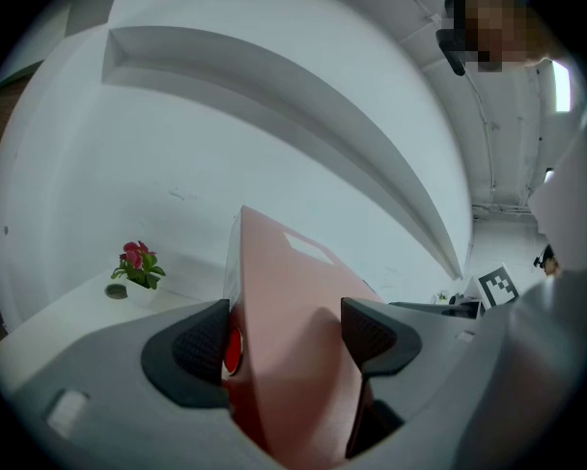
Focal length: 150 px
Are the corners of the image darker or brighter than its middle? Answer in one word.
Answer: Darker
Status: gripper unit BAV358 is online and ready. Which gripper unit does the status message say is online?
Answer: The status message says gripper unit BAV358 is online.
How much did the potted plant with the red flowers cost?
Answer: The photo doesn't show what the plant cost, so I can't tell.
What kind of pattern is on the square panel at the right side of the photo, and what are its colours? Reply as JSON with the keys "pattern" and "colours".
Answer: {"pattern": "blocky squares", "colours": ["black", "white"]}
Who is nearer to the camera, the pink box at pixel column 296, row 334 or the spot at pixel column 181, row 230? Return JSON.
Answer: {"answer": "pink box at pixel column 296, row 334"}
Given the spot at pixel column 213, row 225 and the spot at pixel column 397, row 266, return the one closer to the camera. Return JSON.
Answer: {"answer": "spot at pixel column 213, row 225"}
